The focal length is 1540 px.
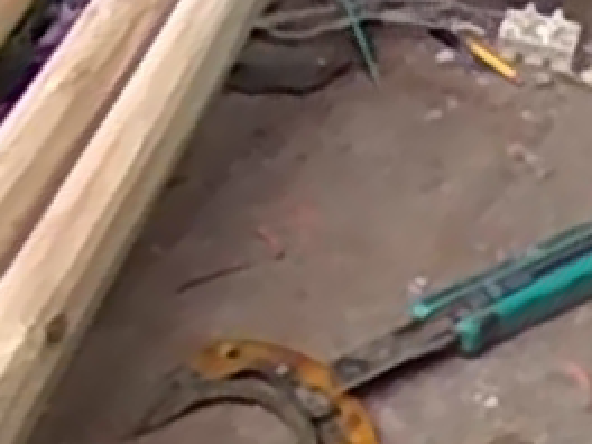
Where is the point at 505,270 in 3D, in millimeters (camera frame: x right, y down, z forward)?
(96, 22, 702)

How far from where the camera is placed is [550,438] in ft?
2.116

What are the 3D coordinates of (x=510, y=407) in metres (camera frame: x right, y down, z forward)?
(0.092, 0.080, 0.660)

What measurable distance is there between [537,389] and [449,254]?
0.328ft

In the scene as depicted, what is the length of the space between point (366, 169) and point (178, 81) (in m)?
0.175

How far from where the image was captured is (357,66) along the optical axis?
862mm

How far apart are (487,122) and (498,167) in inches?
1.61

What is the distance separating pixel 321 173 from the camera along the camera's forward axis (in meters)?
0.791

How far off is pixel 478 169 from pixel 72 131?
0.234 meters

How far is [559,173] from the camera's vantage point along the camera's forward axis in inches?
31.42

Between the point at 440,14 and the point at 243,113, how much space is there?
0.492 ft

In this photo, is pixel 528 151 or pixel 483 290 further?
pixel 528 151

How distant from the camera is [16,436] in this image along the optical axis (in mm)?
551

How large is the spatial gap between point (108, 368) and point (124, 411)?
26 mm

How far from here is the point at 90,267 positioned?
58.9cm

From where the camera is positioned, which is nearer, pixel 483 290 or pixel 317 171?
pixel 483 290

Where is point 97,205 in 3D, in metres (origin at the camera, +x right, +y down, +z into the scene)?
(-0.076, -0.007, 0.597)

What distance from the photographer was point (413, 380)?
0.667m

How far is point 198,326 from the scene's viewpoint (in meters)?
0.694

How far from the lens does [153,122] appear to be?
63.1cm
